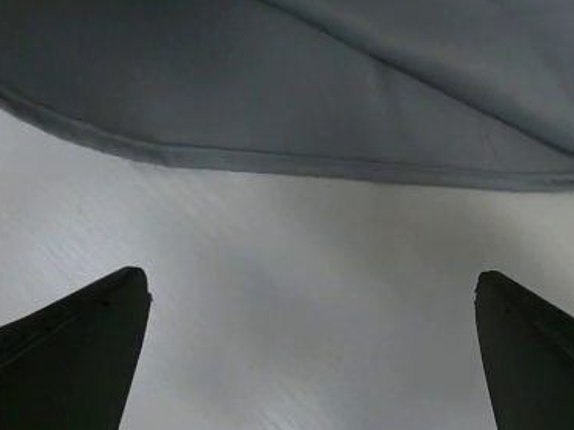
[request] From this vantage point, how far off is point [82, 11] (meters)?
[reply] 0.242 meters
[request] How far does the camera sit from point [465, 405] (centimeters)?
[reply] 26.3 centimeters
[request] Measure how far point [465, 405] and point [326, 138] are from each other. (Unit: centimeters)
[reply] 13.1 centimeters
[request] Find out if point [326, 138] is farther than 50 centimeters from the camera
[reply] no
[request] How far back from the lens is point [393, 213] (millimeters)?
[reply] 252 millimeters
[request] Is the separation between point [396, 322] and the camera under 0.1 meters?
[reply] no
